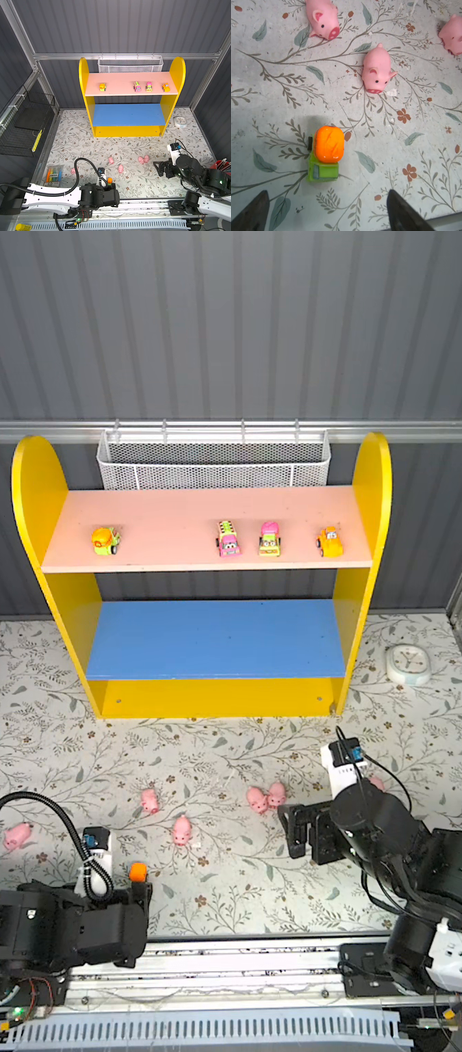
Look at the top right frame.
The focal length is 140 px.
Operator: Is the orange-and-green toy truck seen at 325,153 at a distance of less than 0.077 m from the tips of the gripper fingers? Write 1 for yes and 0 for no.
Robot: 1
